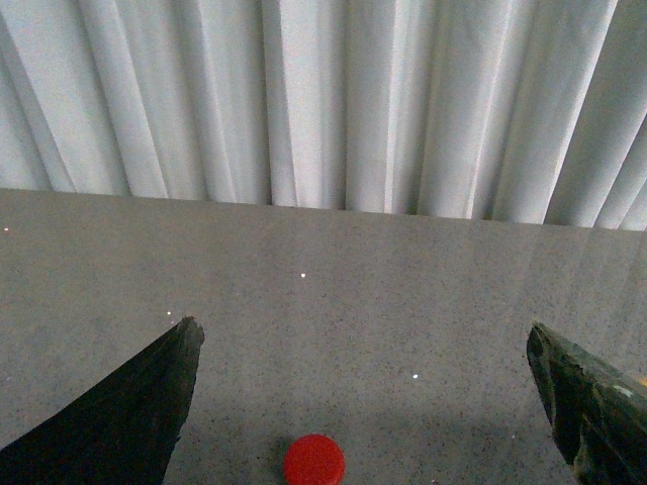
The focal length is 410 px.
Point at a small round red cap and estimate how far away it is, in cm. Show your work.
Pixel: (314, 462)
Edge pixels: (283, 459), (345, 459)
Span in the image = 345 - 283 = 62 px
Actual span ≈ 3.9 cm
Distance = focal length * actual span / span in the image = 410 * 3.9 / 62 = 25.8 cm
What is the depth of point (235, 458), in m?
0.32
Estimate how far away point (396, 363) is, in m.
0.41
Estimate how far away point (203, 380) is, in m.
0.39
